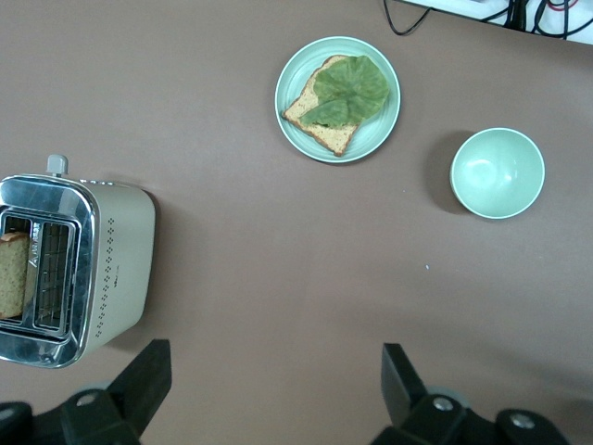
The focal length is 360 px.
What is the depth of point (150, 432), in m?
0.655
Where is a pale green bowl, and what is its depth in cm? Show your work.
Location: (497, 167)
Opposite edges: (497, 128), (497, 218)
Size in the image = 218 − 128 = 90 px
Physical size ≈ 13.6 cm
Distance from the camera = focal length × physical size / size in the image = 360 × 13.6 / 90 = 54.4 cm
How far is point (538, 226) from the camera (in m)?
0.585
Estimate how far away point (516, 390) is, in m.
0.602
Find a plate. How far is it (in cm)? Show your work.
Location: (375, 129)
Opposite edges: (337, 36), (337, 162)
Size in the image = 162 − 36 = 126 px
Physical size ≈ 20.1 cm
Distance from the camera = focal length × physical size / size in the image = 360 × 20.1 / 126 = 57.4 cm
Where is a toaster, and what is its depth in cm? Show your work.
Location: (89, 227)
Opposite edges: (77, 180), (77, 360)
Size in the image = 360 − 180 = 180 px
Physical size ≈ 23.9 cm
Distance from the camera = focal length × physical size / size in the image = 360 × 23.9 / 180 = 47.8 cm
